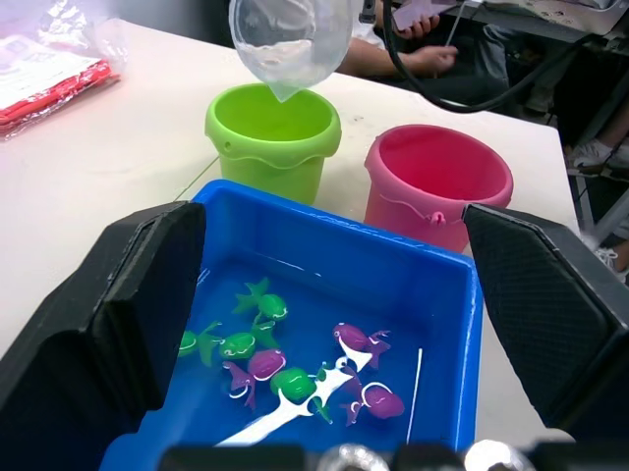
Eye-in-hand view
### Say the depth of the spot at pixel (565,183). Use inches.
19.0 inches

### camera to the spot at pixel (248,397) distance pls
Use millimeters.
238 millimeters

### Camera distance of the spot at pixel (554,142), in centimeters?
55.4 centimeters

